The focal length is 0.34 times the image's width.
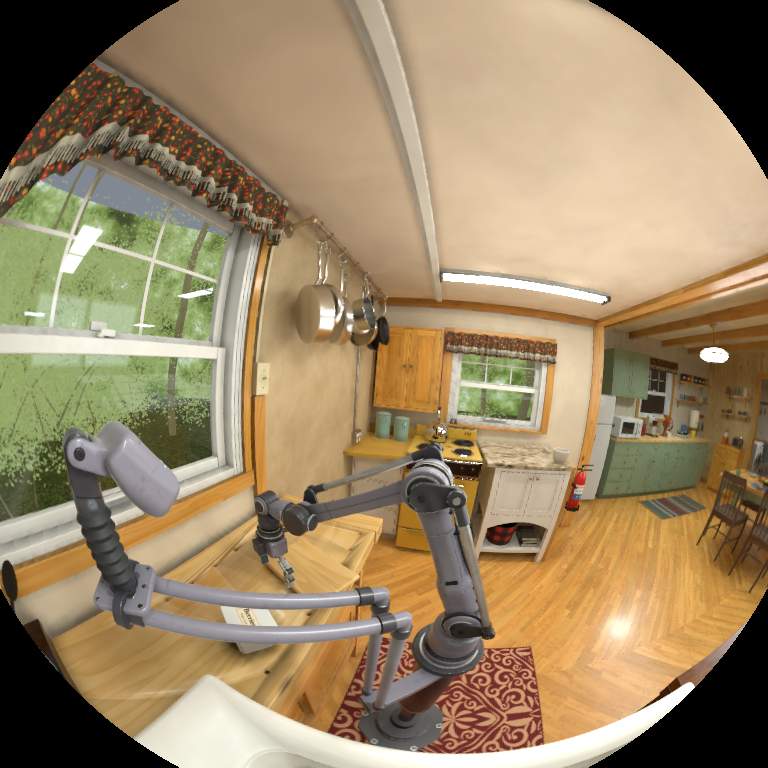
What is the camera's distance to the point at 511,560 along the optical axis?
1691 mm

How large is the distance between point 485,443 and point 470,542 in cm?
209.8

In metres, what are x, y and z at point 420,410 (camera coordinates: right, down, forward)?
(0.320, 0.232, 2.276)

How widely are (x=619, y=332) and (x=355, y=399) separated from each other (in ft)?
13.382

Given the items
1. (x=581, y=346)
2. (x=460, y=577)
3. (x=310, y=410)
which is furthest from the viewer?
(x=581, y=346)

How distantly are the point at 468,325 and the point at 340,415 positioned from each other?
1406 mm

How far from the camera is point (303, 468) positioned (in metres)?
1.325

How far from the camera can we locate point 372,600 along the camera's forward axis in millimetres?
211

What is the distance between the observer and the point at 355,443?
2.038 m

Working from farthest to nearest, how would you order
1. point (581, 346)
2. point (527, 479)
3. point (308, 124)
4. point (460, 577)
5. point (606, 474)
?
1. point (606, 474)
2. point (581, 346)
3. point (527, 479)
4. point (308, 124)
5. point (460, 577)

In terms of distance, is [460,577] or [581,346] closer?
[460,577]

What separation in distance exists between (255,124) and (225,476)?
113.0cm

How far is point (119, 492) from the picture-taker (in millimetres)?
380

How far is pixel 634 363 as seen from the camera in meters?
2.562

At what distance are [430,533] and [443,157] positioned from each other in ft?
3.176

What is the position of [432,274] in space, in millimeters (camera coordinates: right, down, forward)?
(326, -736, 1638)

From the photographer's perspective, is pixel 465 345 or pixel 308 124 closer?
pixel 308 124

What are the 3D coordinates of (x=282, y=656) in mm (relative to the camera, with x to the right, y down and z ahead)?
(-218, 584, 310)

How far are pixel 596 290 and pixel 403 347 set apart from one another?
1.651 m

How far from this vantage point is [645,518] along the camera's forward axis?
176.8cm

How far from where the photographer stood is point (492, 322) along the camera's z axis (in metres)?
2.228

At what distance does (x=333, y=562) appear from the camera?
0.668 metres

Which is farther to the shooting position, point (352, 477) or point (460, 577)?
point (352, 477)
